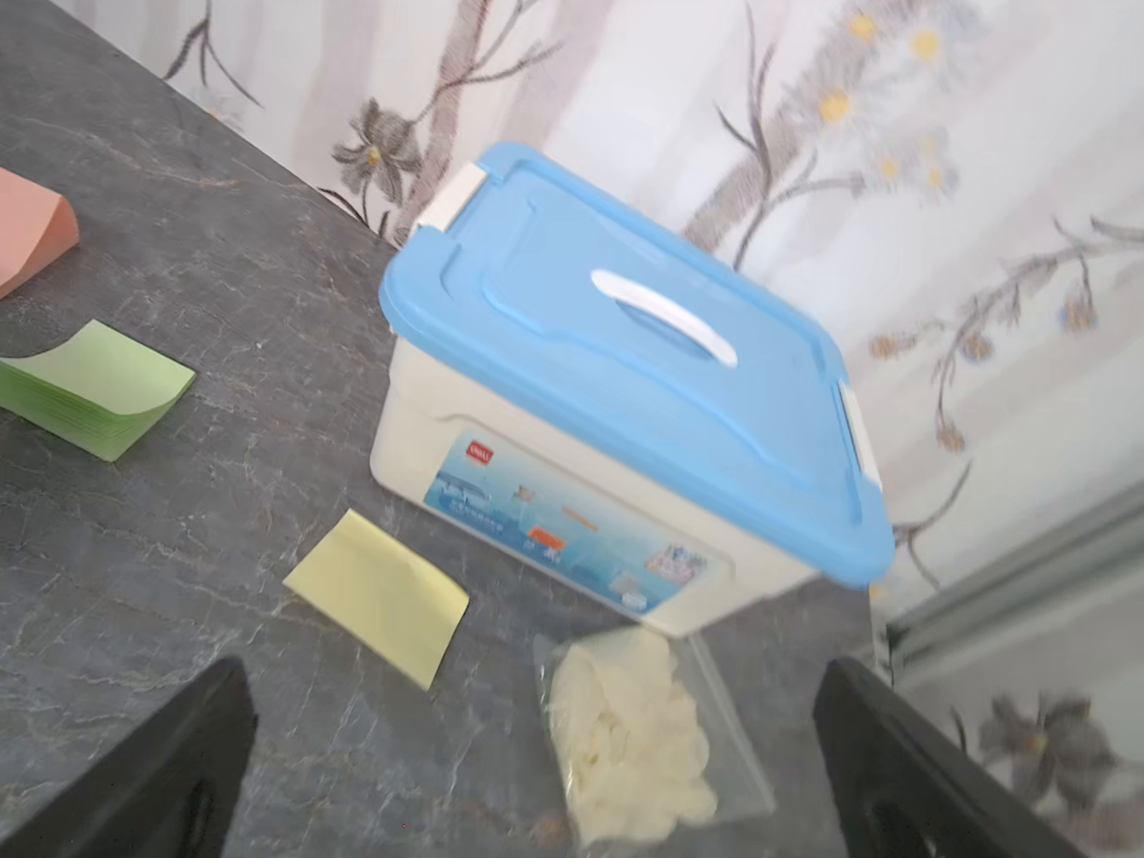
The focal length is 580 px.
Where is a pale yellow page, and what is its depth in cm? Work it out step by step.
Location: (372, 586)
Edges: (317, 543), (448, 642)
Apparent size = √((448 - 317)² + (642 - 543)²) = 164 px
Physical size ≈ 10.6 cm
Distance from the camera = focal length × physical size / apparent size = 580 × 10.6 / 164 = 37.5 cm
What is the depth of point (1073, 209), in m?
0.421
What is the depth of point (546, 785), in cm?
35.2
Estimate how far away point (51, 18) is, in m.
0.623
